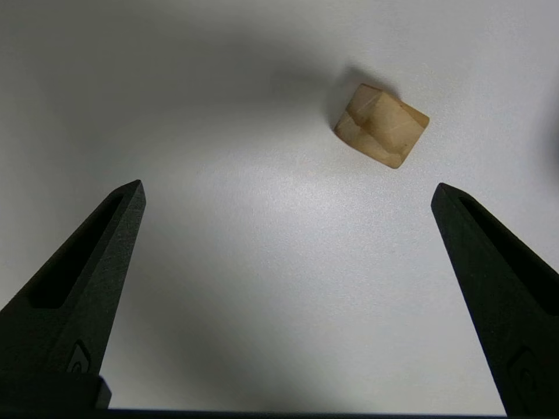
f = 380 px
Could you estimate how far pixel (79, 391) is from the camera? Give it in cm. 5.9 cm
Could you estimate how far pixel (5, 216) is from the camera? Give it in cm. 17.3 cm
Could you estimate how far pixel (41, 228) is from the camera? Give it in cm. 17.9 cm
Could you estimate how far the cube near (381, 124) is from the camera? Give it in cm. 16.1 cm
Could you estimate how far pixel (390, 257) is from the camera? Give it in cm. 22.4 cm
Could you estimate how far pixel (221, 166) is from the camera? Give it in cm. 18.4 cm
